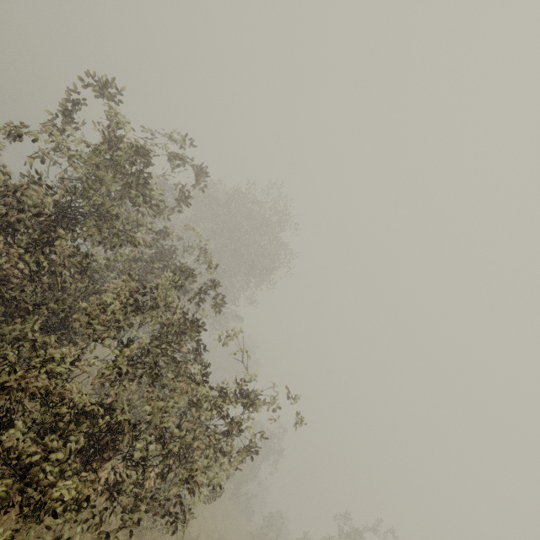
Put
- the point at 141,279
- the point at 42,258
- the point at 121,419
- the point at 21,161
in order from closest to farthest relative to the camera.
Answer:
the point at 121,419, the point at 42,258, the point at 141,279, the point at 21,161

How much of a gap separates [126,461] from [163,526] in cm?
624

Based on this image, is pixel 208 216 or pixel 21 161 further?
pixel 21 161

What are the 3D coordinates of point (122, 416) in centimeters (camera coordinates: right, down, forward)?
(-287, 285, 526)

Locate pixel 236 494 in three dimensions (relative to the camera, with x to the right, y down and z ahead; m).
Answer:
(-2.83, 19.09, 22.92)

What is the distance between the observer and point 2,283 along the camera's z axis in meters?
6.65

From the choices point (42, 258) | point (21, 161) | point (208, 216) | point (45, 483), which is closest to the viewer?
point (45, 483)

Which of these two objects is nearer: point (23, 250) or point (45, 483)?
point (45, 483)

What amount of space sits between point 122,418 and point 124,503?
4.10 feet

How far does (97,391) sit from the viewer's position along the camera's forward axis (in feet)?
33.8

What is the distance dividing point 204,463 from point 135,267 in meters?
6.12

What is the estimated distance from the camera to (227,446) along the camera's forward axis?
5395mm

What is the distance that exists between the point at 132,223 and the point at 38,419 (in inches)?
179

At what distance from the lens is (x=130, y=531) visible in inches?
173

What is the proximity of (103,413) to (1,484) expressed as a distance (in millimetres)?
1500

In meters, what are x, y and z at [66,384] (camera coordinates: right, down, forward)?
(-3.39, 1.90, 4.49)

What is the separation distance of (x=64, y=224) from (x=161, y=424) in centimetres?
552

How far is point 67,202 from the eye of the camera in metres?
6.26

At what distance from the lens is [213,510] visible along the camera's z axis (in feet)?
56.2

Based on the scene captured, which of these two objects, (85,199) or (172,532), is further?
(85,199)

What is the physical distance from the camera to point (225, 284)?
24312 mm

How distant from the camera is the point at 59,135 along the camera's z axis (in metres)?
5.91
